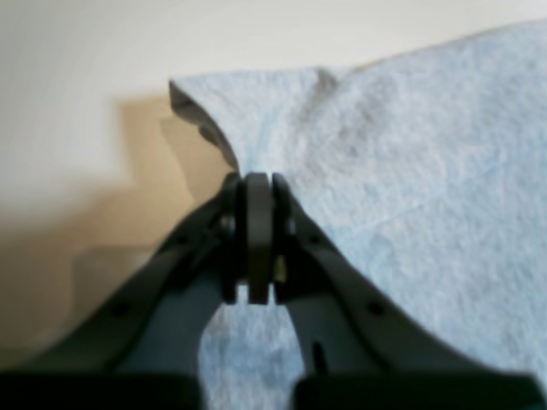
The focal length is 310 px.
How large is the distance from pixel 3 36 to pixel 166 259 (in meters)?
0.18

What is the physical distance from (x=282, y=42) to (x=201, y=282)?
13.0 cm

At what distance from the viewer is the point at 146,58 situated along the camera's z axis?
0.16 metres

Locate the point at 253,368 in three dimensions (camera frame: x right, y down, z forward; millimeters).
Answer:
(-10, 78, 146)

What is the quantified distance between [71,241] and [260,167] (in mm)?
113

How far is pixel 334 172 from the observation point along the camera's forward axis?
5.93 inches

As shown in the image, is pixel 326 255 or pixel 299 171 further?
pixel 299 171

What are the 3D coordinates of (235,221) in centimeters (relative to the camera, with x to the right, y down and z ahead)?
(-1.3, 0.6, 10.3)

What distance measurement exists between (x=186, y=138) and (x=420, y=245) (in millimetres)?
129

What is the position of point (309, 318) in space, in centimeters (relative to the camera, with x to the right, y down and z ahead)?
(1.0, 3.1, 8.4)

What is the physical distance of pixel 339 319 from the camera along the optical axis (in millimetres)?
66

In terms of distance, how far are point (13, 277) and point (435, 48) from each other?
0.26 m

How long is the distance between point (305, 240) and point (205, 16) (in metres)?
0.14

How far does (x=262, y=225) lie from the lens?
10.0 cm

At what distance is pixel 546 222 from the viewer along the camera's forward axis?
0.16 m

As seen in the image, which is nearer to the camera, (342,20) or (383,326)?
(383,326)

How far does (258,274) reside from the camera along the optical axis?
0.10 metres

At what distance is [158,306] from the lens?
0.06 m

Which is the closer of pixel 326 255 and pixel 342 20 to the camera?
pixel 326 255

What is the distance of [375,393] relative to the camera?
0.128 ft

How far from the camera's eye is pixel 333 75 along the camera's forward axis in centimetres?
15.6
